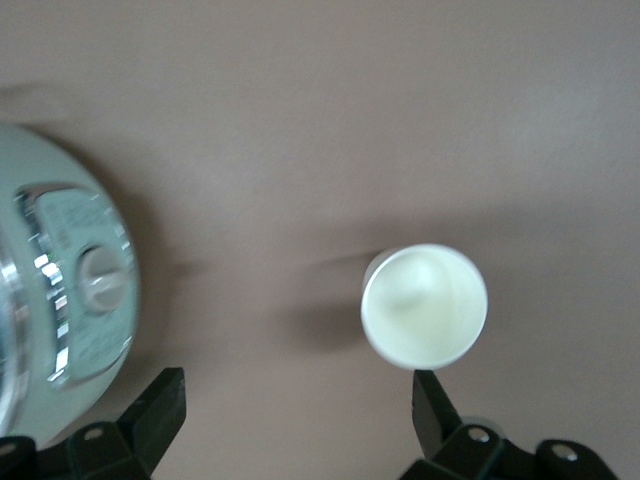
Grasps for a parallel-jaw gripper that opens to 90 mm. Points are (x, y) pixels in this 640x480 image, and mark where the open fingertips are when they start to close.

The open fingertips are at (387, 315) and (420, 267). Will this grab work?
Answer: No

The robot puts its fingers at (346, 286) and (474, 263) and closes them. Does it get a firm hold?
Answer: Yes

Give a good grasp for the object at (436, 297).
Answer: [[368, 346], [459, 249]]

